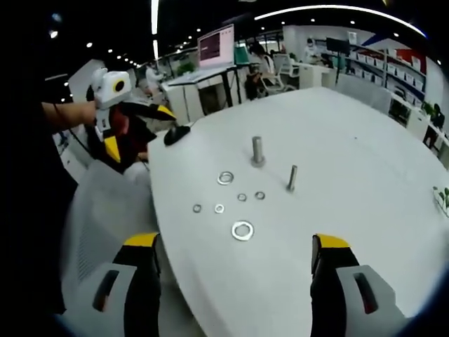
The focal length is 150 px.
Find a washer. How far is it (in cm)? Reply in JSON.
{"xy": [242, 222], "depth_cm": 23.4}
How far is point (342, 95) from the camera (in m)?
0.662
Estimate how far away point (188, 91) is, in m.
1.708
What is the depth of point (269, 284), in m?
0.155
